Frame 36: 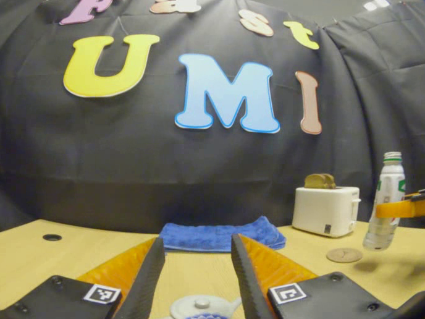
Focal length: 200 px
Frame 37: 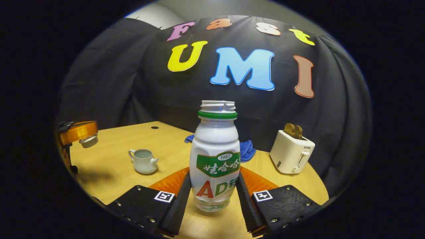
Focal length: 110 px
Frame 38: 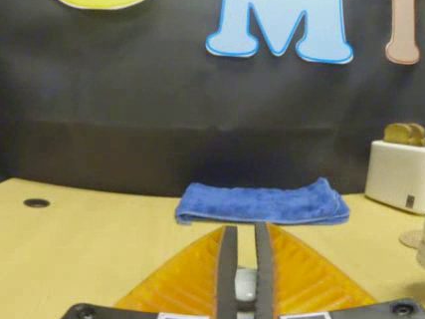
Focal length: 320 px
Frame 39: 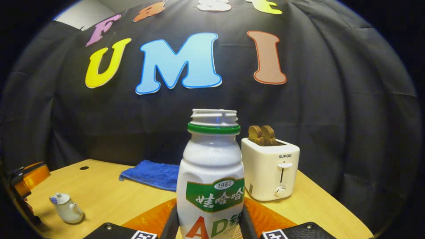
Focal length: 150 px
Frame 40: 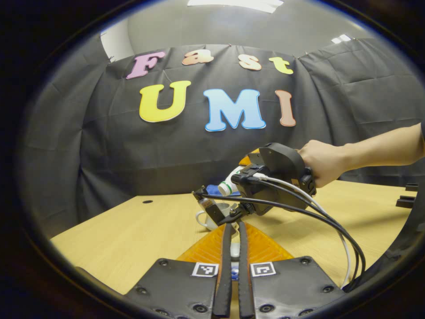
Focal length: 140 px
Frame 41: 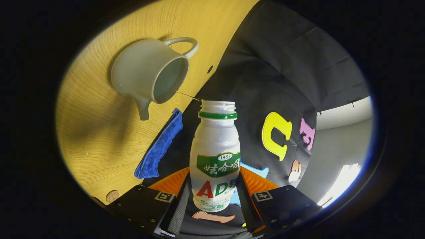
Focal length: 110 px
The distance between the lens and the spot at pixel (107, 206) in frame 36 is 21.2 in.
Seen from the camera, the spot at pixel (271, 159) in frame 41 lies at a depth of 20.6 in.
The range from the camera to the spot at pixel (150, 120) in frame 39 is 20.4 in.
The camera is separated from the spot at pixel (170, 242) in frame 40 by 11.1 in.
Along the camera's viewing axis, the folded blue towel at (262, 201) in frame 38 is 27.7 in out.
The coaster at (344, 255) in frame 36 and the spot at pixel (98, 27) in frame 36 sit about 49.2 in from each other.
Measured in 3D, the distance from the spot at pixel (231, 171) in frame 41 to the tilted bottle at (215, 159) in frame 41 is 1.0 in.
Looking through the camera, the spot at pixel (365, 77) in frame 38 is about 29.5 in away.
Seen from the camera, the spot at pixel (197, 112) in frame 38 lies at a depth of 28.5 in.
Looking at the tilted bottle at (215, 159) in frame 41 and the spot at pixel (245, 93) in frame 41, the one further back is the spot at pixel (245, 93) in frame 41.
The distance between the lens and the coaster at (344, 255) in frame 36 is 13.9 in.
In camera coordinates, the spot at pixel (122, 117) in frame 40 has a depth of 31.0 in.
